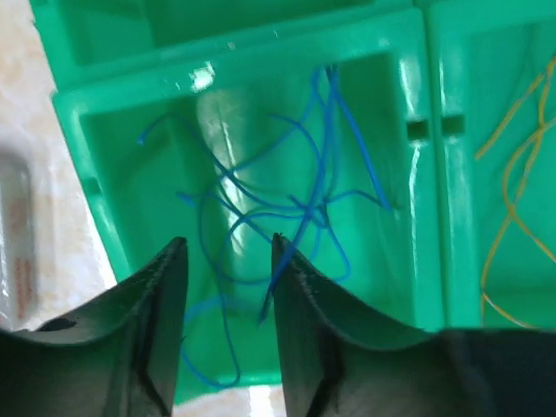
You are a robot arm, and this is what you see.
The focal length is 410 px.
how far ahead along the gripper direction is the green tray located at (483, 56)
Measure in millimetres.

82 millimetres

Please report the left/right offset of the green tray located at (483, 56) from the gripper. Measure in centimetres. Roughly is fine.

11 centimetres to the right

